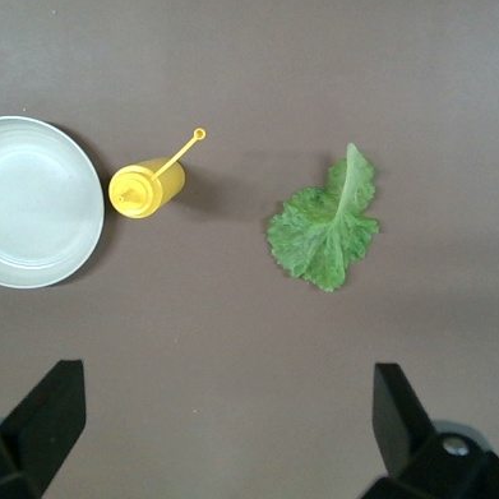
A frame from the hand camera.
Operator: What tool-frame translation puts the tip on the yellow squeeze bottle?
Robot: 93 millimetres to the left, 36 millimetres up and 266 millimetres forward
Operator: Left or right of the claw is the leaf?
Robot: right
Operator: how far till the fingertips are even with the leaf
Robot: around 397 millimetres
